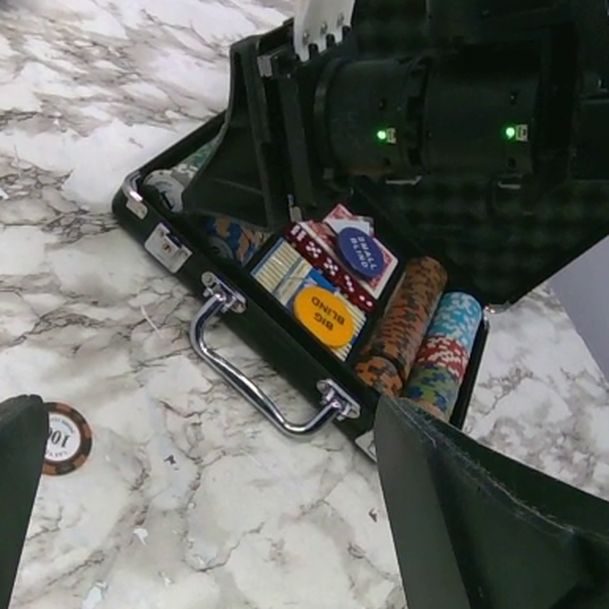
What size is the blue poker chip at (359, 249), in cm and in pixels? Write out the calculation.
True size: about 4.6 cm
Opposite edges: (349, 228), (373, 277)
Size in the image = sqrt((373 - 349)^2 + (277 - 228)^2) = 55 px
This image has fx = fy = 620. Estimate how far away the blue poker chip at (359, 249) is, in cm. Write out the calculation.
Distance = focal length * true size / size in the image = 620 * 4.6 / 55 = 51.9 cm
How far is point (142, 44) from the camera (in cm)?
54.3
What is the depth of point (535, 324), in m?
0.687
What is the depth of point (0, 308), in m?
0.346
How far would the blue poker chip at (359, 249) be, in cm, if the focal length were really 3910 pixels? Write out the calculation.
Distance = focal length * true size / size in the image = 3910 * 4.6 / 55 = 327.0 cm
